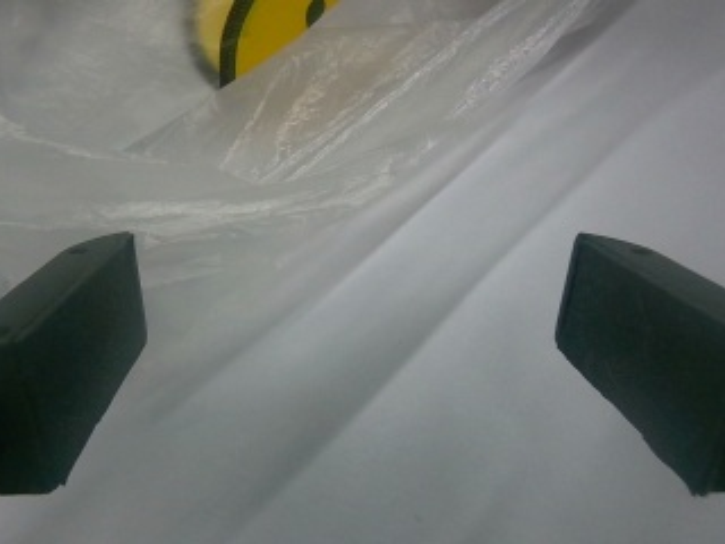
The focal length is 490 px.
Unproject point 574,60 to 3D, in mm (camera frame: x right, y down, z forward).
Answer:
(100, -101, 243)

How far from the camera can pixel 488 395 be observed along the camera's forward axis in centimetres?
13.1

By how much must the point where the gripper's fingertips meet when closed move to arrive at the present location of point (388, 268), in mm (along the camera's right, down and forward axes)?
(8, -8, 48)

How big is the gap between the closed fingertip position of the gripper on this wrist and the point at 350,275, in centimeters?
4.7

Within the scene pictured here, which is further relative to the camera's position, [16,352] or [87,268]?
[87,268]

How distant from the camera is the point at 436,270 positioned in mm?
160

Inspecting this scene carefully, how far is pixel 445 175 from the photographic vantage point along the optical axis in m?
0.189

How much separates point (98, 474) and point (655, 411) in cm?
12.2

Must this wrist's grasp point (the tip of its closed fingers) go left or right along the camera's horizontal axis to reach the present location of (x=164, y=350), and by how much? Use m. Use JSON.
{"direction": "left", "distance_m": 0.059}

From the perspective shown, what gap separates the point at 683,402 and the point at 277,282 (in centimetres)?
11.2

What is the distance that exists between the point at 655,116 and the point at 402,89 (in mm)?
103

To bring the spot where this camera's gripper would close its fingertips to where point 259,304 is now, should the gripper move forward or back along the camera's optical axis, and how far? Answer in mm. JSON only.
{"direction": "forward", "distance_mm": 40}

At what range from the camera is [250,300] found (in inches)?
6.08

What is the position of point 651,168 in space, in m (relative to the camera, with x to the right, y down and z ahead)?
(0.104, -0.037, 0.187)

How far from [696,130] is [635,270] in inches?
6.08

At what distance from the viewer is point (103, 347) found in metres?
0.080

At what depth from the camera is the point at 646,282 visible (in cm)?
8.2

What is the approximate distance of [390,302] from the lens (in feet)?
0.498

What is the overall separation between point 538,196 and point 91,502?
0.166 meters

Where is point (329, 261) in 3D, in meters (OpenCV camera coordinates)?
(-0.011, -0.003, 0.163)

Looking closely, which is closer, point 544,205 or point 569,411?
point 569,411

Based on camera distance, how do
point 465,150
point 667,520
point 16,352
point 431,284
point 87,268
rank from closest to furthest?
1. point 16,352
2. point 87,268
3. point 667,520
4. point 431,284
5. point 465,150

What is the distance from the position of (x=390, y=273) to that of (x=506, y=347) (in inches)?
1.64

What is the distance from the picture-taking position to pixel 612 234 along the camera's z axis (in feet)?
0.544

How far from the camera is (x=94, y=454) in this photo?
4.79 inches

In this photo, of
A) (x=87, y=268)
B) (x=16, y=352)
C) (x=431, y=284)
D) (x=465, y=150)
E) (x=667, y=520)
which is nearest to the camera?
(x=16, y=352)

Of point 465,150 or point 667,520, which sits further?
point 465,150
